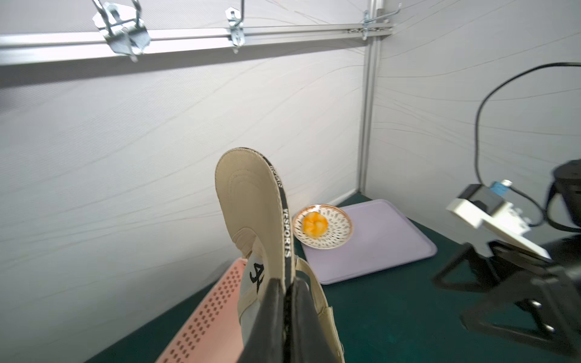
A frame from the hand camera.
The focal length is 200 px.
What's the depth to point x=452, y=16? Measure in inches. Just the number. 19.9
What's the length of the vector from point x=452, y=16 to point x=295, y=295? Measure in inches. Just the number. 28.5
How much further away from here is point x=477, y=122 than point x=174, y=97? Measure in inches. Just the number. 4.6
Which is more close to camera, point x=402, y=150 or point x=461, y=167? point x=461, y=167
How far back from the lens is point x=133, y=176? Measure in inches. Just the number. 16.3
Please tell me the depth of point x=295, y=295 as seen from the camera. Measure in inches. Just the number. 3.1
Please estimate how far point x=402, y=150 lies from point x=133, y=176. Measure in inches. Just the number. 31.0
